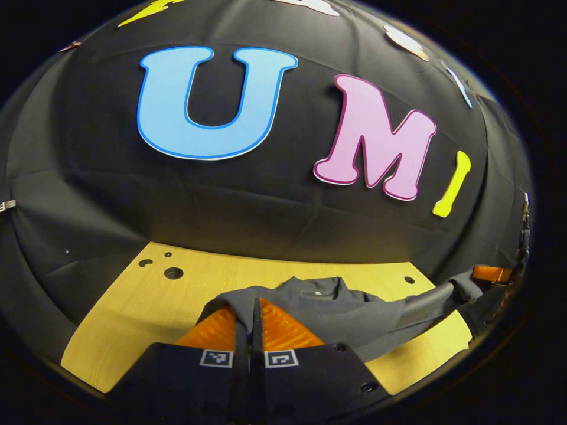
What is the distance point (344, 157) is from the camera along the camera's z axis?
0.411m

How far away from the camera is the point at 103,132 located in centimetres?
25.1

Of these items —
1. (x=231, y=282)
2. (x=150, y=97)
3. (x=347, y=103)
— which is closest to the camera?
(x=150, y=97)

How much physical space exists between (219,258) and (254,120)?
45.7cm

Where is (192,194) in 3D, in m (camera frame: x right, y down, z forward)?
(-0.212, -0.050, 0.406)

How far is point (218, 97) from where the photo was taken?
11.60 inches

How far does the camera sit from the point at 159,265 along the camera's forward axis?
1.432 feet

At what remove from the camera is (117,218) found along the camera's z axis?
40.9cm

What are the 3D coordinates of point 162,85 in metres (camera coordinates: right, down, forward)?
(-0.231, -0.307, 0.242)

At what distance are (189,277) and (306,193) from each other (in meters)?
0.395

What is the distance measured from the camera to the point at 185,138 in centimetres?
32.2

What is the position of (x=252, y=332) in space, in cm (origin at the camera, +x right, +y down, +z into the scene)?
(-1.4, 7.7, 8.5)

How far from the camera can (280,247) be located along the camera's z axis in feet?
1.848

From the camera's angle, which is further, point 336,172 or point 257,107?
point 336,172

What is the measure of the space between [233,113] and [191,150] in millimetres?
124

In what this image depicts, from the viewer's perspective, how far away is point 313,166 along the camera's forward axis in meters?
0.413

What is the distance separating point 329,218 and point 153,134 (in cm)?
49.2

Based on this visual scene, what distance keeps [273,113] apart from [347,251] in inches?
20.36

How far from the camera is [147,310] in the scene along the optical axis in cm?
27.6

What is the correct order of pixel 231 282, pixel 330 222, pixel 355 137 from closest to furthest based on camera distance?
pixel 355 137
pixel 231 282
pixel 330 222

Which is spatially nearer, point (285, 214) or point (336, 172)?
point (336, 172)

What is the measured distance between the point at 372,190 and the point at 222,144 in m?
0.400

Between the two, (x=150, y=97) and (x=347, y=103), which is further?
(x=347, y=103)
